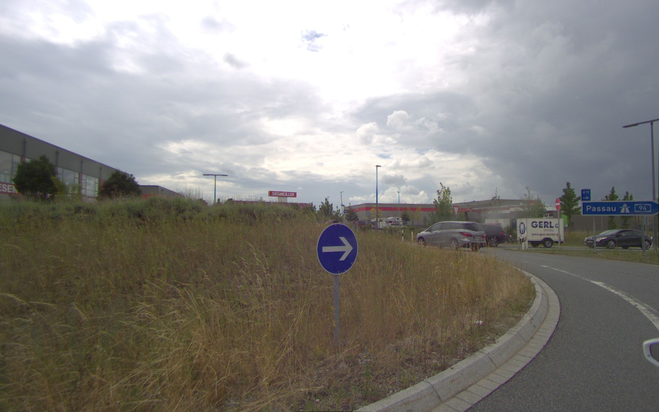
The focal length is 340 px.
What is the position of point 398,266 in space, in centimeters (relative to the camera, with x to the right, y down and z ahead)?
(164, 137, 834)

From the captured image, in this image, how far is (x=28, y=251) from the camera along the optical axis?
5.44 metres

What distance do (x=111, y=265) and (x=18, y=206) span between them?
14.6 feet

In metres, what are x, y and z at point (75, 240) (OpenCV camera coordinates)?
(-4.44, 0.53, 5.84)

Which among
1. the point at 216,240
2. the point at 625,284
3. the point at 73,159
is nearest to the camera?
the point at 216,240

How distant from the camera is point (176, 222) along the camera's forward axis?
791 cm

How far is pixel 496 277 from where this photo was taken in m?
7.17

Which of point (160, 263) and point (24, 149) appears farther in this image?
point (24, 149)

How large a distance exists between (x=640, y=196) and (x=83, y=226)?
23.5m

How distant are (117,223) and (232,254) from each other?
2484 mm

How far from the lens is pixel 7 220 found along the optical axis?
6023 millimetres

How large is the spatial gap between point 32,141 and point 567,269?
2203 inches

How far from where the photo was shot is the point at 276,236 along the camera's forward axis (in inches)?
321

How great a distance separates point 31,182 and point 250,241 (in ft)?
122

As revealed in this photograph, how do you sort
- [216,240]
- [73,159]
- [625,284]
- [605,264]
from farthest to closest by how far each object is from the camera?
[73,159]
[605,264]
[625,284]
[216,240]

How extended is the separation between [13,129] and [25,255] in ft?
155

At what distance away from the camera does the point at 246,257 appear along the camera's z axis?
6018 millimetres

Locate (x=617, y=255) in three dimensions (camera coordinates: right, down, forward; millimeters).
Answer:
(13089, 2054, 15473)

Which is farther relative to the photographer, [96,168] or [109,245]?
[96,168]

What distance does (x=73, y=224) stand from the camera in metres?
6.57

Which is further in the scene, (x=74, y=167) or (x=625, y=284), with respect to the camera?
(x=74, y=167)

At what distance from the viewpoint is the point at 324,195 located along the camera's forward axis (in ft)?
215

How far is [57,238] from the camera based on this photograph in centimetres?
547
